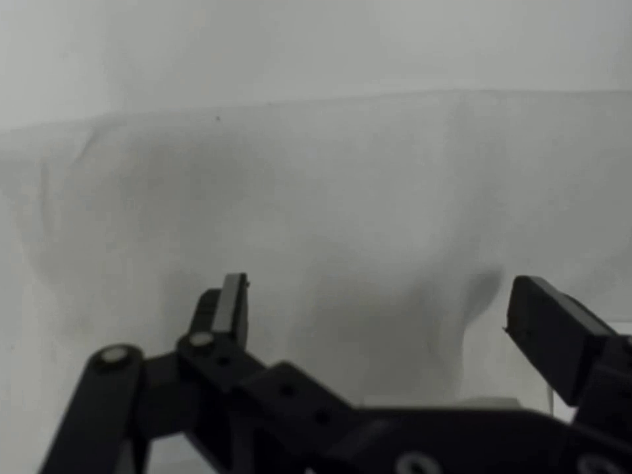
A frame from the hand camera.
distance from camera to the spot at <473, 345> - 18.4 cm
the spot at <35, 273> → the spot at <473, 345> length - 17.8 cm
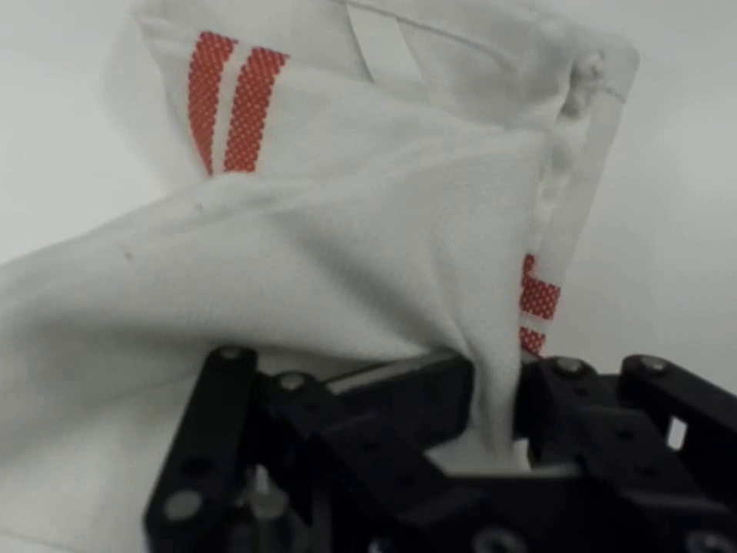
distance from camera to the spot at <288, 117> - 16.3 cm
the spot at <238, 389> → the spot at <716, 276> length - 14.4 cm
